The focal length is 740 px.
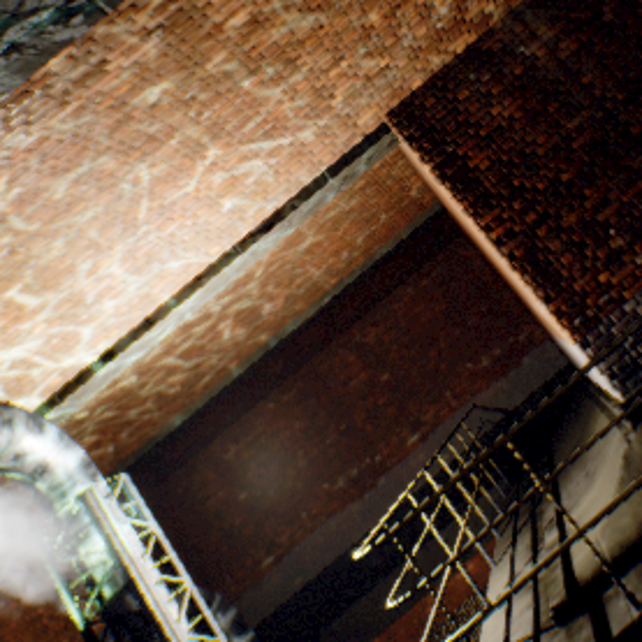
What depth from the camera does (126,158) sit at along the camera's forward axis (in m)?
6.08

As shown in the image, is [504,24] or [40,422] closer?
[504,24]

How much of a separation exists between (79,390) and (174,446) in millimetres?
9246

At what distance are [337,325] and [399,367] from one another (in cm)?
176

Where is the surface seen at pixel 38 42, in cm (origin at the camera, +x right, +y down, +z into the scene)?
(-140, -139, 367)

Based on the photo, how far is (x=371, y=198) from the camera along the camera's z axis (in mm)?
11289

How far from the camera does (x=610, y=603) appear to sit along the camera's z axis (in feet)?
17.9

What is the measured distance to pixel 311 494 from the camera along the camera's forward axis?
1832cm

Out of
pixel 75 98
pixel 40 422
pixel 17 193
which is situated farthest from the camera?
pixel 40 422

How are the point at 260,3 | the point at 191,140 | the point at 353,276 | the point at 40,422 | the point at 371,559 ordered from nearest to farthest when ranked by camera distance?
the point at 260,3 → the point at 191,140 → the point at 40,422 → the point at 353,276 → the point at 371,559

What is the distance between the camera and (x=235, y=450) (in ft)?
61.8

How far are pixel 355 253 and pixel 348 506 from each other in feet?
24.5

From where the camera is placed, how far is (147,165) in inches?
251

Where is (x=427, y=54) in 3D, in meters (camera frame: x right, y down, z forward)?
(1.12, -2.78, 7.29)

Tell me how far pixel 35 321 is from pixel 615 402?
222 inches

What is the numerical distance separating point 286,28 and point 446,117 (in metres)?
2.47

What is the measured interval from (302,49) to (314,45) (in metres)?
0.12

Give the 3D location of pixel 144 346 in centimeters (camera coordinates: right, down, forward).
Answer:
(-193, 19, 895)

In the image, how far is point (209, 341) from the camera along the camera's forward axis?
40.3ft

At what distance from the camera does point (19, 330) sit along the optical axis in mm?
7553

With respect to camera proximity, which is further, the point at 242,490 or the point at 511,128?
the point at 242,490

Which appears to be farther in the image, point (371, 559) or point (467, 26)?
point (371, 559)

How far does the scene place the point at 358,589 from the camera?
16.5m
